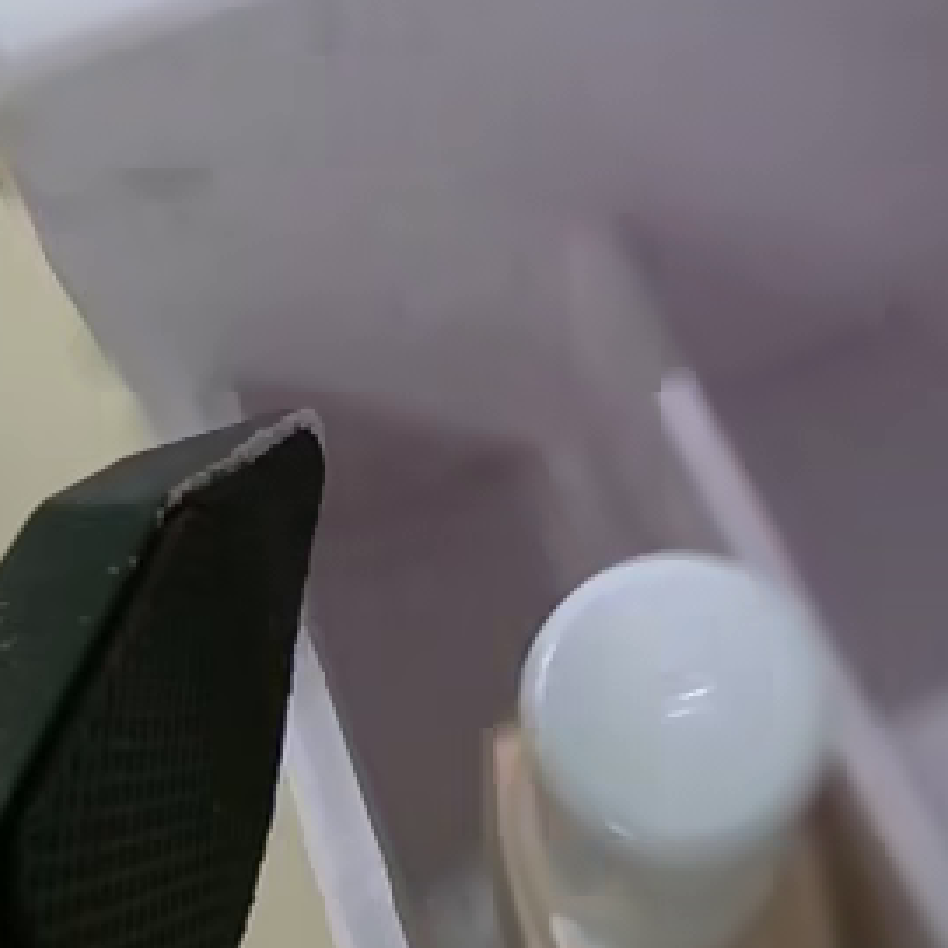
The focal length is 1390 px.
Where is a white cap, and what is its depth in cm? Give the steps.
Location: (673, 676)
Edges: (673, 554), (673, 862)
Size in the image = 862 - 554 = 308 px
Actual size ≈ 2.5 cm
Depth = focal length * actual size / size in the image = 1390 * 2.5 / 308 = 11.3 cm
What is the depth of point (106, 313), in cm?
16.7
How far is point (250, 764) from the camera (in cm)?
8.3
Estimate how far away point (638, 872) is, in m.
0.109
